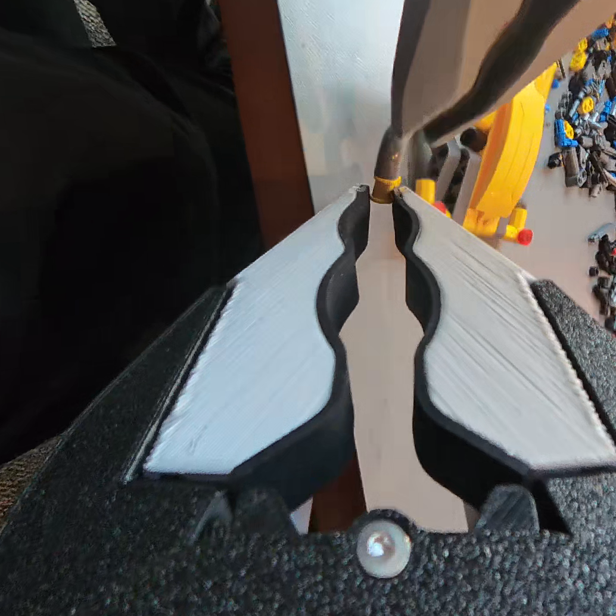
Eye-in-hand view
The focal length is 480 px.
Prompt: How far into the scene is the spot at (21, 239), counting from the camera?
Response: roughly 17.5 cm

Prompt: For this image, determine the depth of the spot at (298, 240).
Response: roughly 11.0 cm

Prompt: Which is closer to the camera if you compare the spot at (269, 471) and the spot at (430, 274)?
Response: the spot at (269, 471)

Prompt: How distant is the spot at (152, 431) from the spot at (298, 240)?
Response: roughly 5.1 cm

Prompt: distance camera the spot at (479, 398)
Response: roughly 7.2 cm

